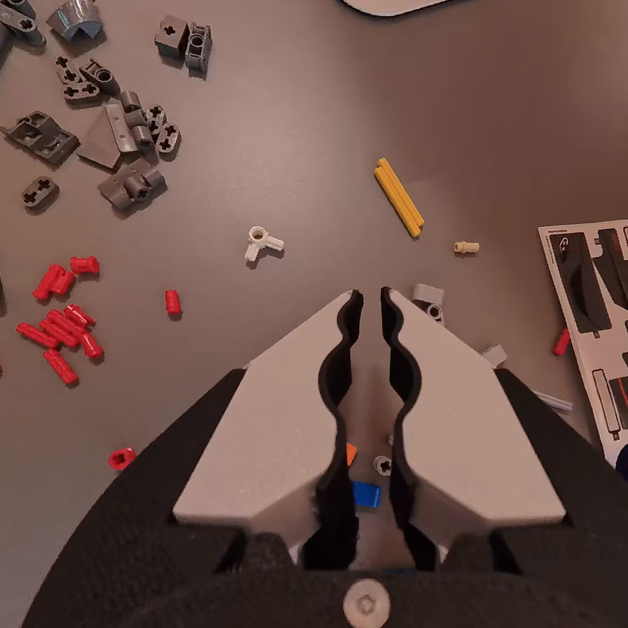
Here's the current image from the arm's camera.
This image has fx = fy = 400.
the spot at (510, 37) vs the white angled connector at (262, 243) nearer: white angled connector at (262, 243)
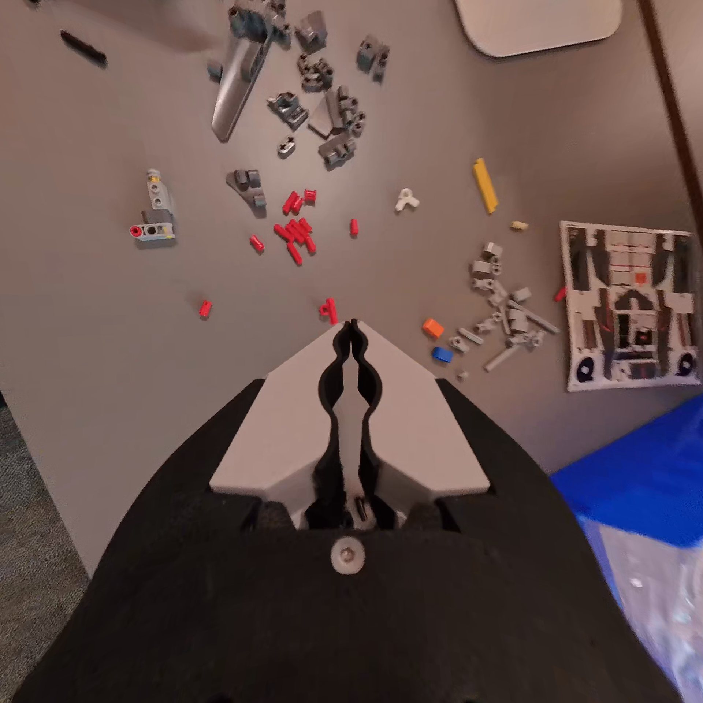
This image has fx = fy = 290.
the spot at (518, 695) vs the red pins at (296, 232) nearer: spot at (518, 695)
